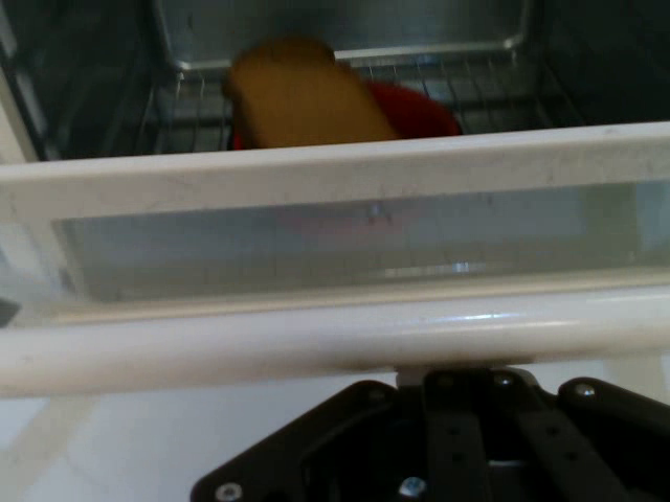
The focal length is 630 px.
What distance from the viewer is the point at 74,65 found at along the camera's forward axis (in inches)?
17.52

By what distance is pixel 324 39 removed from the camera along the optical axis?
2.071 ft

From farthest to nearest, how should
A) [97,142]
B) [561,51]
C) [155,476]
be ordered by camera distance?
[561,51] → [97,142] → [155,476]

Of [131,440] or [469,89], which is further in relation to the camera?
[469,89]

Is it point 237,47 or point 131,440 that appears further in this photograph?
point 237,47

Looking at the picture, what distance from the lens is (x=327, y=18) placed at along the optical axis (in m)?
0.620

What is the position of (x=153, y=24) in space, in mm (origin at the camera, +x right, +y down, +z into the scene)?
(-176, -219, 618)

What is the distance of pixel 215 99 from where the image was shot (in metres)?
0.629

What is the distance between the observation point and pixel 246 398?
41.3 cm

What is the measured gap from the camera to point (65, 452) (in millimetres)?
388

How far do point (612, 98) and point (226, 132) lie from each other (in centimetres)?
33.3

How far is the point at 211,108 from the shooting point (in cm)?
62.1

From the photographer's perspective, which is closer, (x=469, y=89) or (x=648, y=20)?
(x=648, y=20)

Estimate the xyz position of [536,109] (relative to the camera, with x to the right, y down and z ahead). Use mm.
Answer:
(186, -131, 591)

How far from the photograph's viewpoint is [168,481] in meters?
0.373

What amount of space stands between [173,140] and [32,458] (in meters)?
0.306

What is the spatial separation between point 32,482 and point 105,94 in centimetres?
28.4

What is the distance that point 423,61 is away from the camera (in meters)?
0.638

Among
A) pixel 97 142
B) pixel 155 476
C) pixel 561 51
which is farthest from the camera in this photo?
pixel 561 51

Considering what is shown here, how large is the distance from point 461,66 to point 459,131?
236 millimetres

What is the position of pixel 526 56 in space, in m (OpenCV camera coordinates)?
(0.188, -0.192, 0.630)

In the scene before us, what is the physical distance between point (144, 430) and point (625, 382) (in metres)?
0.305

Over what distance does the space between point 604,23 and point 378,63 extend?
0.720 feet
